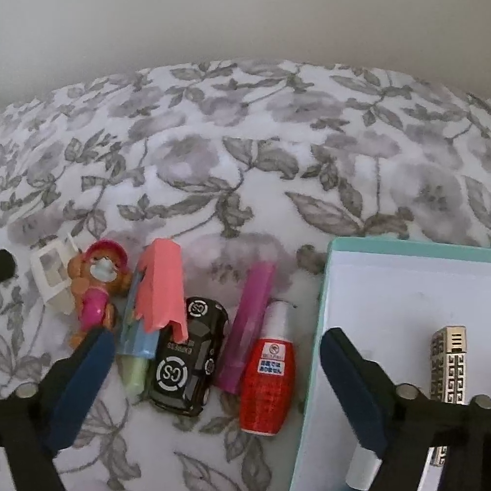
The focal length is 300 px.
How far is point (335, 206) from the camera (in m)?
0.207
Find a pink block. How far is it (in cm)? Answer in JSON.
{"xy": [162, 288], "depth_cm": 16.1}
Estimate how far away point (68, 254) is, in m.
0.216
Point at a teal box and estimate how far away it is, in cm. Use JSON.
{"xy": [453, 254], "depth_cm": 14.4}
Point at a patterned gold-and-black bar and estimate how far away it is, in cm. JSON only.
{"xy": [451, 366], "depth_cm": 11.6}
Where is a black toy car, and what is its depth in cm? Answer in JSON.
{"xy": [189, 364], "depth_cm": 15.2}
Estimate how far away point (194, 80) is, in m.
0.340
